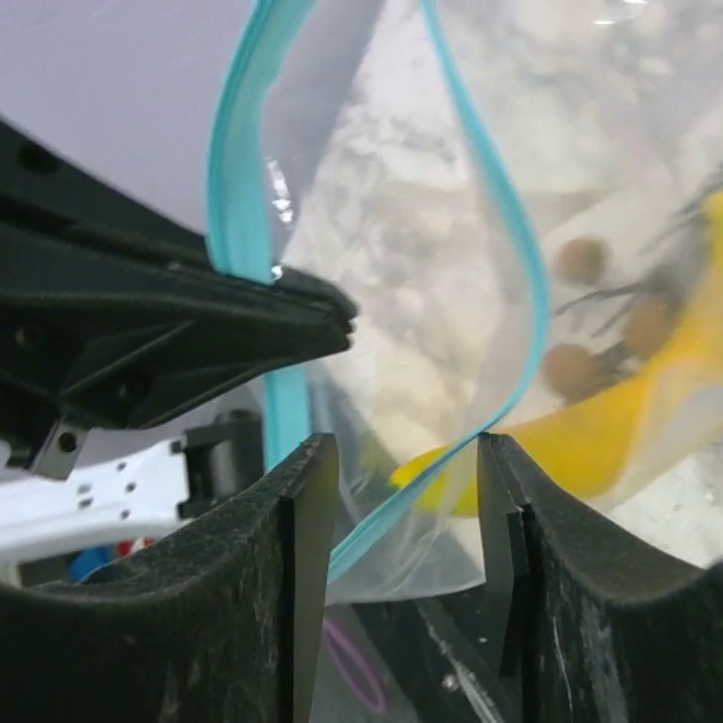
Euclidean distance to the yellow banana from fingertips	251 mm
